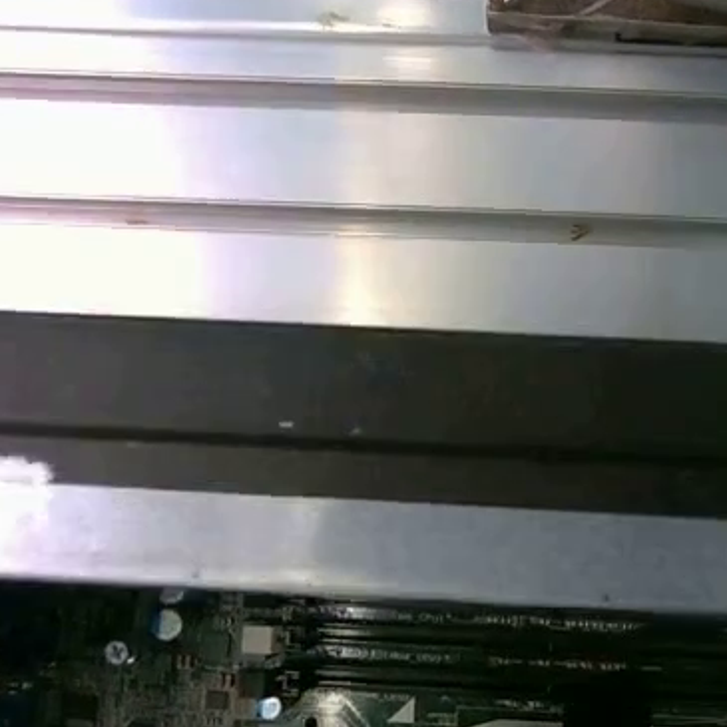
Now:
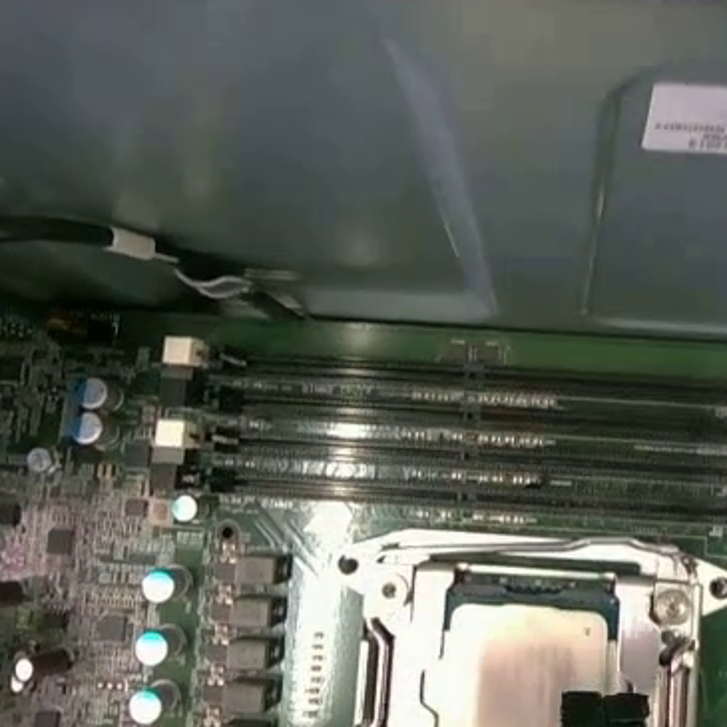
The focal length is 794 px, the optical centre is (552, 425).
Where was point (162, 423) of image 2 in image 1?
[247, 627]
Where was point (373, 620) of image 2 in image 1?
out of view
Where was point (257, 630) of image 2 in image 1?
out of view
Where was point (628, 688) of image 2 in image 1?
out of view
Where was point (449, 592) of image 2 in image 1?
out of view
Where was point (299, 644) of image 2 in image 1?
out of view
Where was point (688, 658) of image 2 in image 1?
out of view
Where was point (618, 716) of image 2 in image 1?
on the gripper
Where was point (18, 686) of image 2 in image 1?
out of view
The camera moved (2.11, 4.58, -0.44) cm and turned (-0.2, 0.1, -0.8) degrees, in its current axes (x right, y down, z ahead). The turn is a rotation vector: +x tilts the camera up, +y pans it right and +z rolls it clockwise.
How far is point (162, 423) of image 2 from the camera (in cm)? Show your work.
In image 1: (247, 627)
Lens distortion: small
With the camera's turn undone = (247, 627) rotated by (0.2, -0.1, 0.8) degrees = (243, 620)
Shift in y = 620 - 423 = 197 px
Pixels from centre = 620 - 425 = 195 px
Depth = (focal length * move down - pixels from centre * move ahead) / shift = (794 * 4.58 - 195 * (-0.44)) / 197 = (3636.52 - (-85.8)) / 197 = 3722.32 / 197 = 18.9 cm
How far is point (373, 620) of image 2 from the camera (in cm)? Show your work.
In image 1: out of view, so can't triangulate
Depth by eye ≈ 19.4 cm
